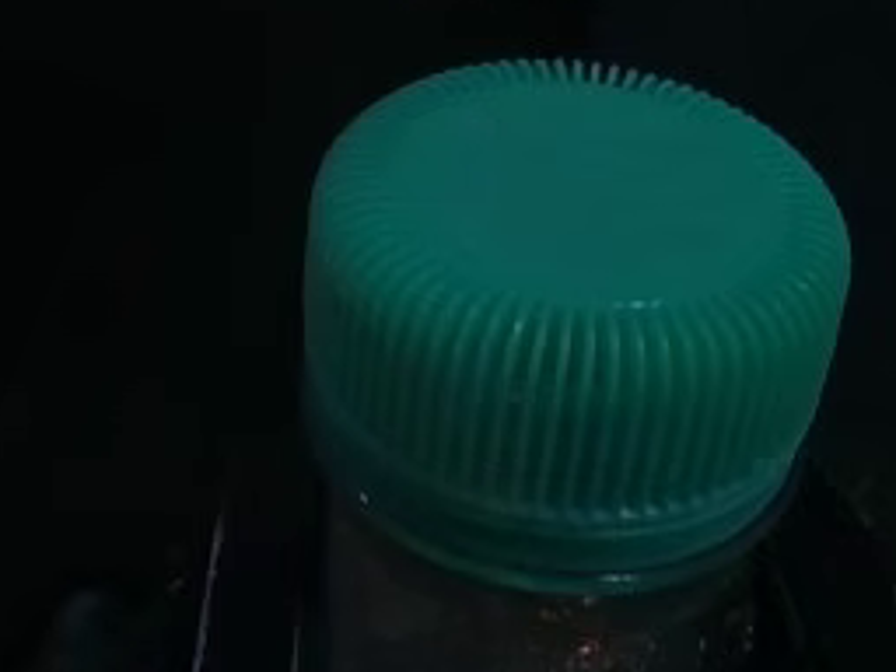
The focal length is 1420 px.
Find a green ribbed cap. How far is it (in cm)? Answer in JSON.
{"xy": [579, 267], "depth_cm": 6.8}
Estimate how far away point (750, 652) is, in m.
0.079
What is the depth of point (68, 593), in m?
0.657
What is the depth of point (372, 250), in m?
0.069
